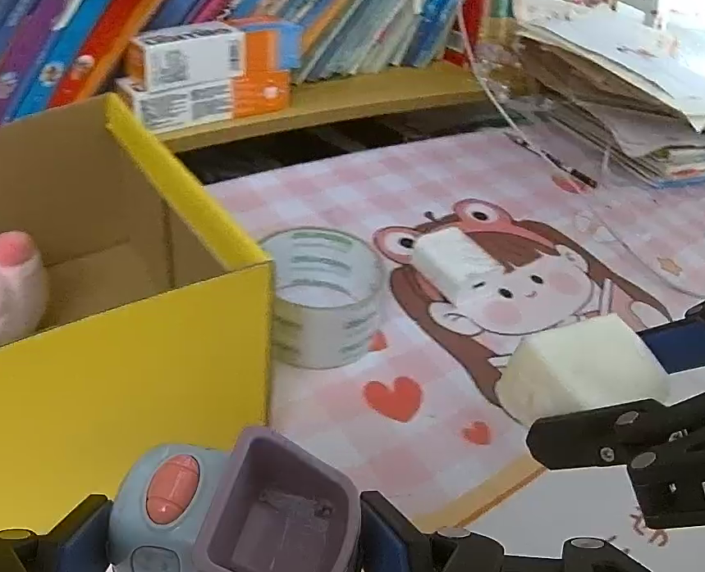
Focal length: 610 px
1. How far back from the lens is point [625, 483]?
approximately 309 millimetres
2. How much farther off is point [697, 184] than point [540, 245]?
approximately 172 millimetres
3. Is point [446, 172] located more distant from the camera compared to point [180, 431]? Write 1 for yes and 0 for no.
1
4. I want to know how far point [288, 524] is from the camera.
approximately 122 millimetres
5. Depth reading at point [372, 57]?
approximately 638 millimetres
